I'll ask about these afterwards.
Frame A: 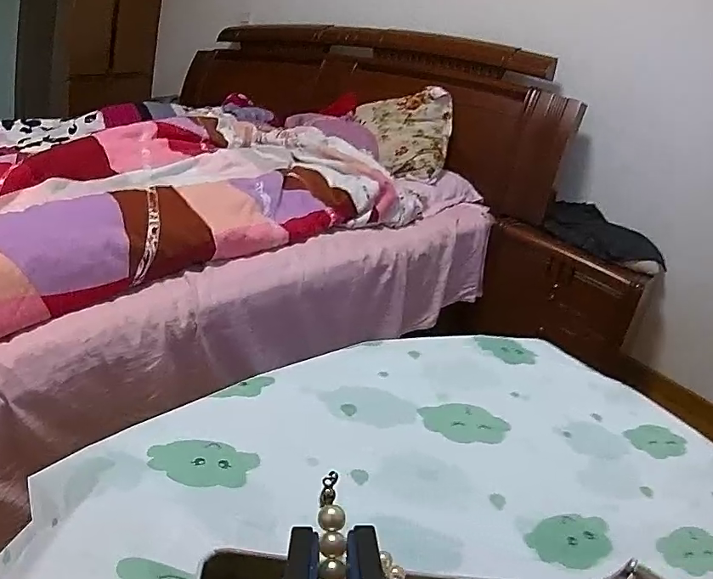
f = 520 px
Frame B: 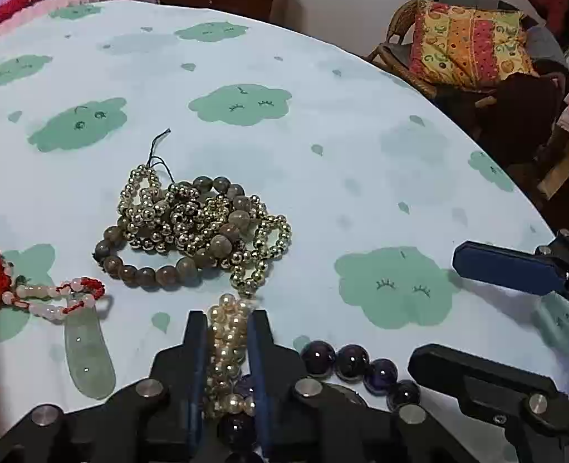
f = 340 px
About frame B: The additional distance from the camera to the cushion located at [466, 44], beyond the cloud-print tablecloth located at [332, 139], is 24 inches.
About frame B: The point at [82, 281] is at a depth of 4 inches.
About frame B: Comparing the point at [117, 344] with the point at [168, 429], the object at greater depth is the point at [117, 344].
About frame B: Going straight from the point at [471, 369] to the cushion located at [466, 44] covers 42 inches.
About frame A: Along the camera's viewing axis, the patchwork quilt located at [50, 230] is 28 inches out.
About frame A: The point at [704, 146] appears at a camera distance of 59 inches.
